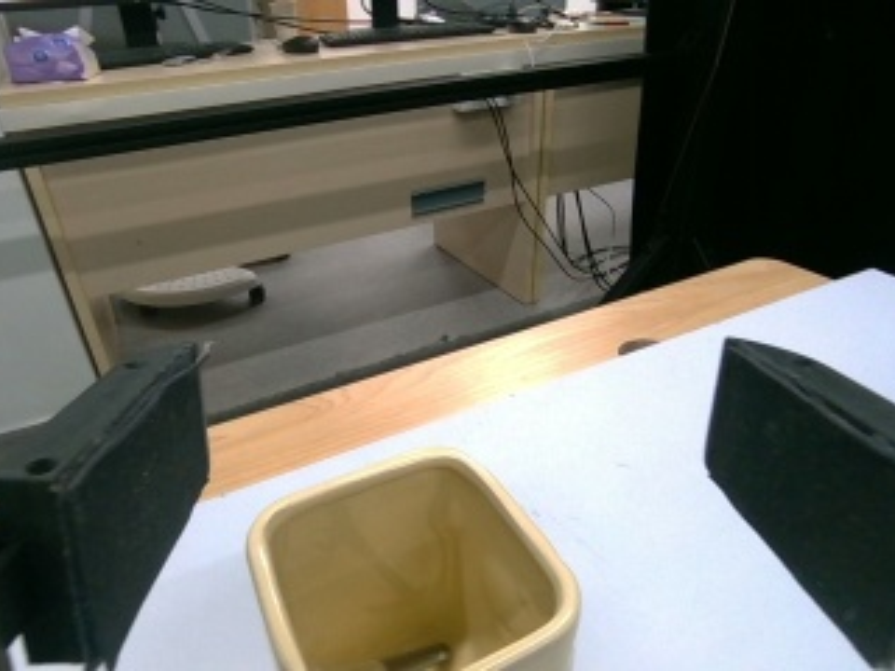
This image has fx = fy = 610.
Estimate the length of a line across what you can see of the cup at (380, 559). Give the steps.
Physical size: about 9.0 cm
Endpoints: (250, 559), (560, 559)
Size in the image = 560 - 250 = 310 px
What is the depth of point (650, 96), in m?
1.35
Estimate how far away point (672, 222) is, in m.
1.47
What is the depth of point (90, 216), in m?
1.23
